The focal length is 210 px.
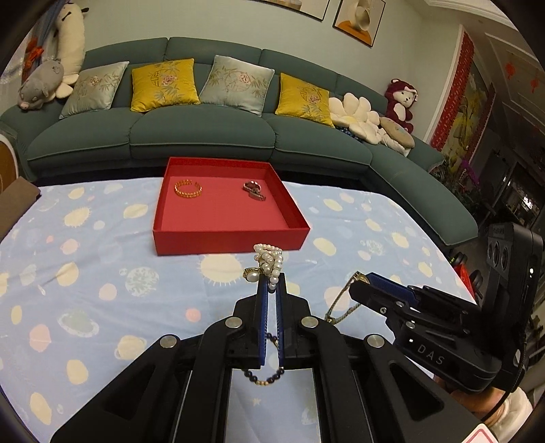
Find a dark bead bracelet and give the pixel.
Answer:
(266, 375)

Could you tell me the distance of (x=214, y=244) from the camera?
297 millimetres

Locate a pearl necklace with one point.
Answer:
(271, 261)

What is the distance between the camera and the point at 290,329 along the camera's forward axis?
0.077 metres

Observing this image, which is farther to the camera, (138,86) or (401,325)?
(138,86)

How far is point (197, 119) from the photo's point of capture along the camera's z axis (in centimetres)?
86.8

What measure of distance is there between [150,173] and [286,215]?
90.8 cm

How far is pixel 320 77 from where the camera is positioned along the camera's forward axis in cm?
139.2

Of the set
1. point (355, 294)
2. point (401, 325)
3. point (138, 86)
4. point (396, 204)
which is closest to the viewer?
point (401, 325)

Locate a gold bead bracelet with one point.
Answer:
[188,188]

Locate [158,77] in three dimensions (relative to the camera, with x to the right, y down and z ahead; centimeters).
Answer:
(-67.8, -89.5, 86.4)

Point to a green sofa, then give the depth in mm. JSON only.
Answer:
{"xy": [204, 133], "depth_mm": 842}

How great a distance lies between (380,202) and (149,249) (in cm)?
65.6

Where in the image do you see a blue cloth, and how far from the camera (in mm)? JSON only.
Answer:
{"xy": [102, 273], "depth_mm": 224}

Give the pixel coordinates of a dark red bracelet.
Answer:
(254, 190)

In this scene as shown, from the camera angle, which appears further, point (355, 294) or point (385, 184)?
point (385, 184)

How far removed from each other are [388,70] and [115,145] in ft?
8.234

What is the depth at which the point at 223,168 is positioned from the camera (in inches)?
18.42

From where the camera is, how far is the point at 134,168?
0.880m

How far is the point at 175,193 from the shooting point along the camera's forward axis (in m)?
0.395

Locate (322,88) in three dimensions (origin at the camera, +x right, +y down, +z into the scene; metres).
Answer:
(0.376, -1.083, 1.341)

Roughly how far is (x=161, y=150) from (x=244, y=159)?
0.401 meters

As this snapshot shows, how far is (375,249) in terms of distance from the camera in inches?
16.70
